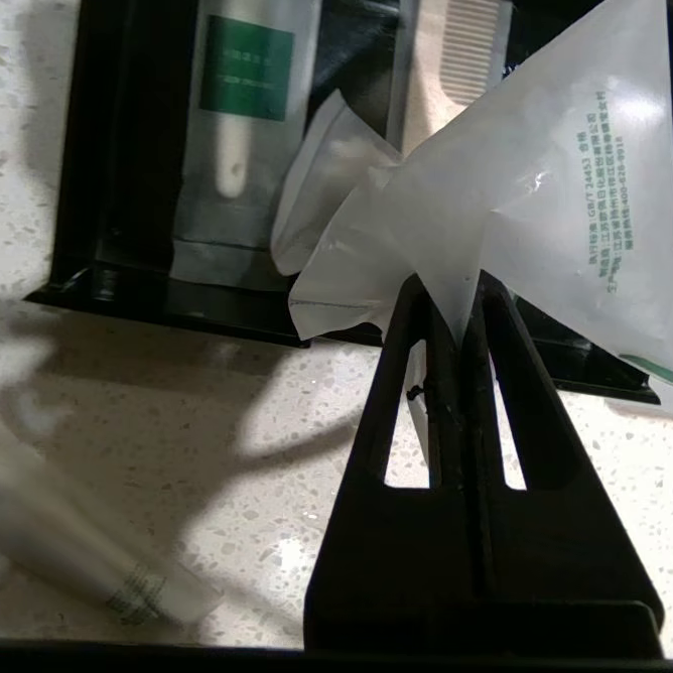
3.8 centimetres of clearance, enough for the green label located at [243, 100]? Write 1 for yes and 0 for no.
1

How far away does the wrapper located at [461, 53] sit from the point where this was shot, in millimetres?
That's 228 millimetres.

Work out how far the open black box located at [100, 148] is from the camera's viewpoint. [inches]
That's 8.3 inches.

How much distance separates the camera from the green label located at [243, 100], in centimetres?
Close to 21.3 centimetres.

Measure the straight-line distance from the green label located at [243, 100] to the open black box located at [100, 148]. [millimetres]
Straight line: 49 millimetres.

